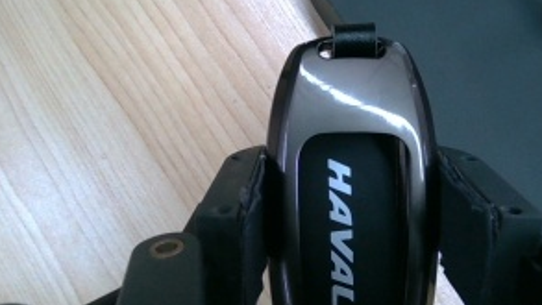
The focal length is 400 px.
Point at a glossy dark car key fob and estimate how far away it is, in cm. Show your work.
Pixel: (350, 137)
Endpoints: (270, 200), (430, 200)
Apparent size = 430 − 270 = 160 px
Real size ≈ 3.6 cm
Distance from the camera = focal length × real size ÷ apparent size = 400 × 3.6 ÷ 160 = 9.0 cm
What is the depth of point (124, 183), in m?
0.199
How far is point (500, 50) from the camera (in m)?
0.202
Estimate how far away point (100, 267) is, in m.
0.195
